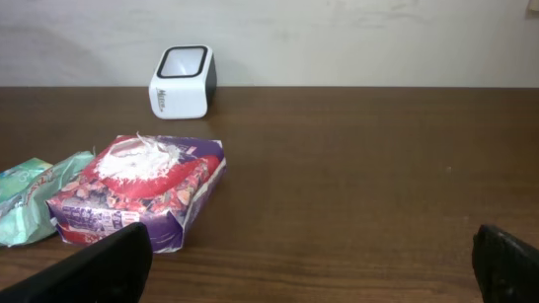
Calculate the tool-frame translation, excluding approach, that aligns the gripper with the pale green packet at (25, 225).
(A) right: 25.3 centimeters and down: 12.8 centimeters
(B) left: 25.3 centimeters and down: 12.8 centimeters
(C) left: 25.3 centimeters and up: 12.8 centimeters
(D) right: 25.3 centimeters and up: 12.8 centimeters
(B)
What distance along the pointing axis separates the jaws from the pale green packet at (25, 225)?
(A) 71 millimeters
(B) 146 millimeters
(B)
